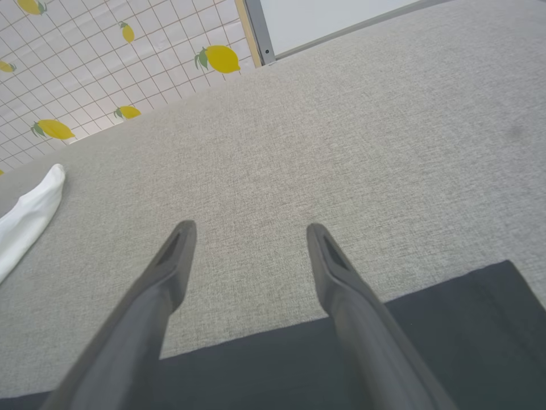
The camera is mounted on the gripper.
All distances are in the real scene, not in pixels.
The spot at pixel (209, 241) lies at a distance from the spot at pixel (496, 198) of about 17.5 centimetres.
As far as I can tell, the spot at pixel (226, 262) is 18.0 centimetres from the camera.
As far as I can tell, the spot at pixel (518, 382) is 12.2 centimetres from the camera.
The picture puts the spot at pixel (496, 198) at a depth of 17.2 centimetres.
As for the spot at pixel (107, 195) and the spot at pixel (321, 369), the farther away is the spot at pixel (107, 195).
Between the spot at pixel (20, 226) and the spot at pixel (209, 241), the one closer to the camera is the spot at pixel (209, 241).
